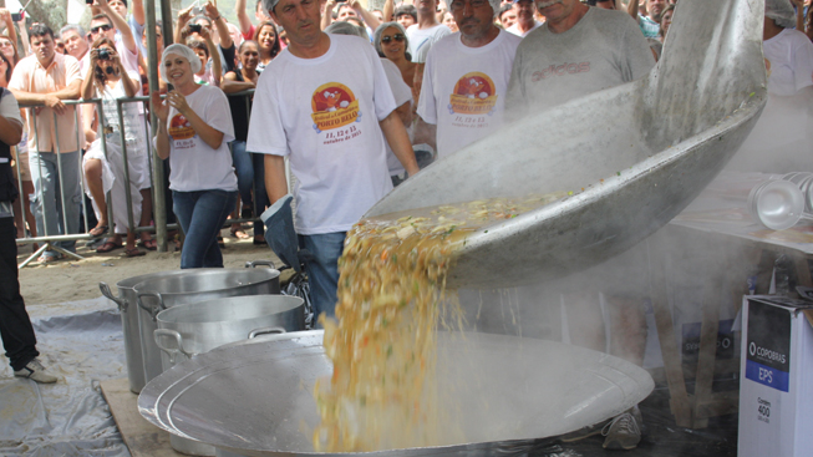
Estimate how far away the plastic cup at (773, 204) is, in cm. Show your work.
Endpoints: (749, 204), (804, 204)
Physical size ≈ 15.8 cm
Apparent size = 804 - 749 = 55 px
Focal length ≈ 810 px
Depth = focal length * physical size / apparent size = 810 * 15.8 / 55 = 232.7 cm
